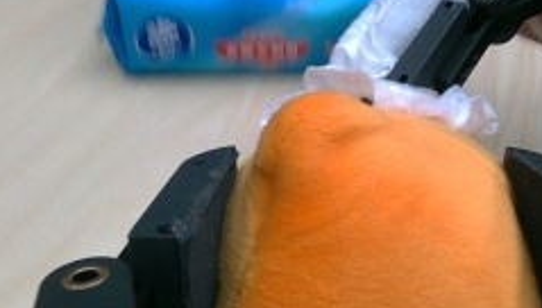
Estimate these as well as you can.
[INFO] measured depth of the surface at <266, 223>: 81 millimetres
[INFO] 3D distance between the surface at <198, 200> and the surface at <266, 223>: 12 millimetres
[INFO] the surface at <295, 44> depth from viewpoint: 323 millimetres
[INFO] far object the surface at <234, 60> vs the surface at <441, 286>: the surface at <234, 60>
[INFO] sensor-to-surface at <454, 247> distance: 74 millimetres
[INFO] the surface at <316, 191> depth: 80 millimetres
